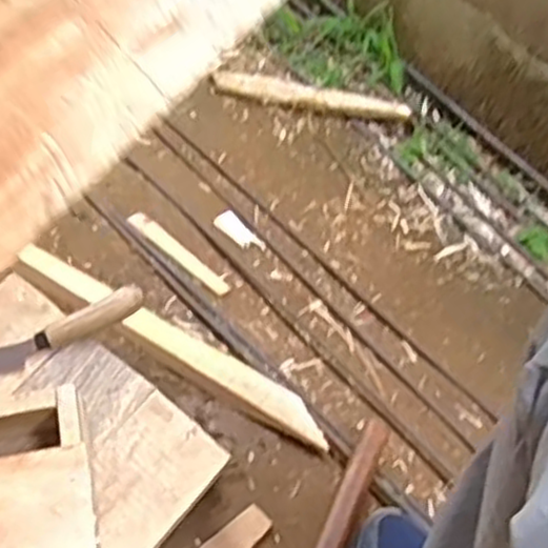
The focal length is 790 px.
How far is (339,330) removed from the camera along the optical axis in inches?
36.24

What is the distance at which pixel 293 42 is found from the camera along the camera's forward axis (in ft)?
4.03

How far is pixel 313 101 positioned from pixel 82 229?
0.41 metres

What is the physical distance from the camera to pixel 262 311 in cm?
92.8

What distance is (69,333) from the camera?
27.38 inches

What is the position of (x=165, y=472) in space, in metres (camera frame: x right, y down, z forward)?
(-0.090, 0.164, 0.658)

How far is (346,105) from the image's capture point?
3.700 ft

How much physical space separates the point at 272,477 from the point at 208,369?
12.3 centimetres

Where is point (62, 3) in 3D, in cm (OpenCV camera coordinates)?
(-8.5, -10.9, 31.0)

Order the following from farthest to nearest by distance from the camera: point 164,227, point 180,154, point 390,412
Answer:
point 180,154, point 164,227, point 390,412

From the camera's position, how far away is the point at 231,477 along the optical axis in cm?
77.1

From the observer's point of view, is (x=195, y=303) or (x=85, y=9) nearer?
(x=85, y=9)

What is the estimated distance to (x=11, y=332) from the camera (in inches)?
27.86

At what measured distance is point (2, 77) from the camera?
1.005ft

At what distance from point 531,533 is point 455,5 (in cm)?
82.0

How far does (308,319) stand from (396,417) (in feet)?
0.50

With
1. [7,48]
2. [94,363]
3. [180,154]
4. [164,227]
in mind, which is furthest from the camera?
[180,154]

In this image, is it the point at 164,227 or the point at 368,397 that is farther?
the point at 164,227

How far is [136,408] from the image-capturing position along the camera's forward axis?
2.246ft

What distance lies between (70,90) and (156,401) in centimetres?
41.4

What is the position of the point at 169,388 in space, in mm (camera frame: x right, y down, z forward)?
(-108, 119, 820)

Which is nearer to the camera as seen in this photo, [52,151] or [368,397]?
[52,151]

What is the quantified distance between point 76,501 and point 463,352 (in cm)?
49.8
